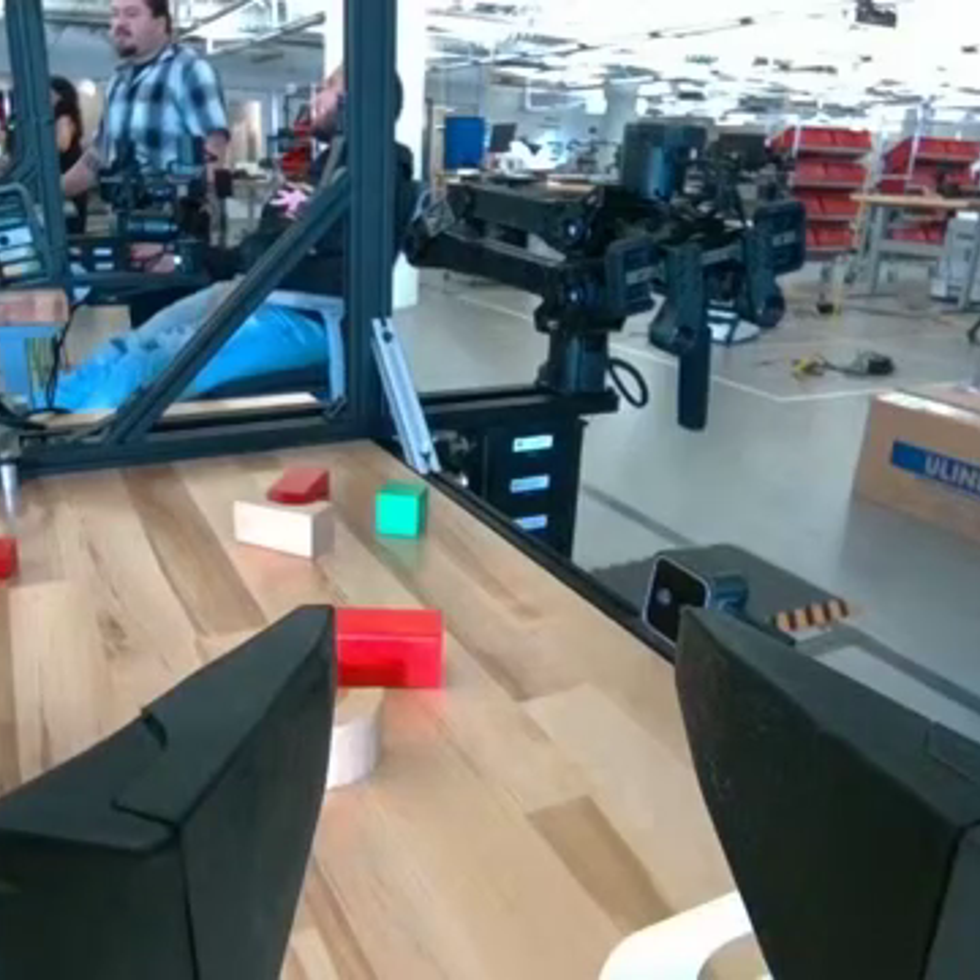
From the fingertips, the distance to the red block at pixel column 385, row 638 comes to 34 cm.
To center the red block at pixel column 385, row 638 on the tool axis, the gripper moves 4 cm left and 16 cm down.
